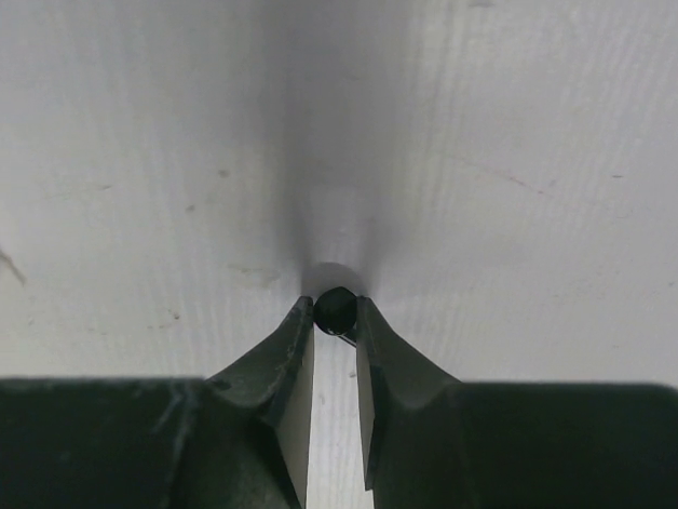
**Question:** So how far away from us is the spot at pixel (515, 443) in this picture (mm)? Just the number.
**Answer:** 31

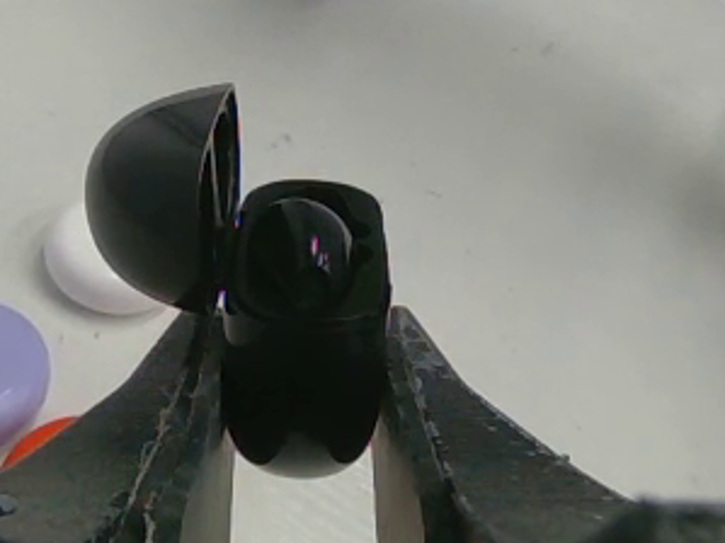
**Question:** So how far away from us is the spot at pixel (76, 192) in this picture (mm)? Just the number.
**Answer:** 355

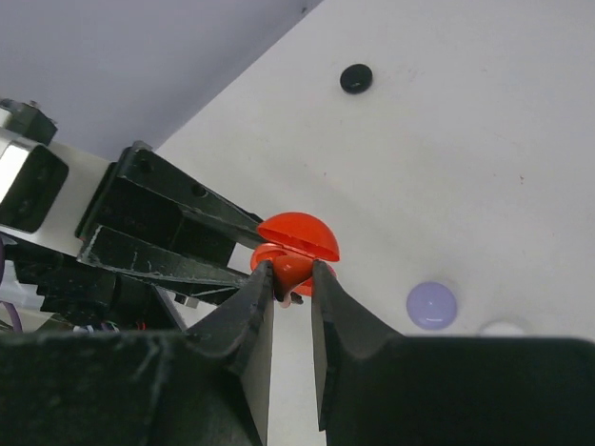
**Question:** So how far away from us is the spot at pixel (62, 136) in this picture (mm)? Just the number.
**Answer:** 622

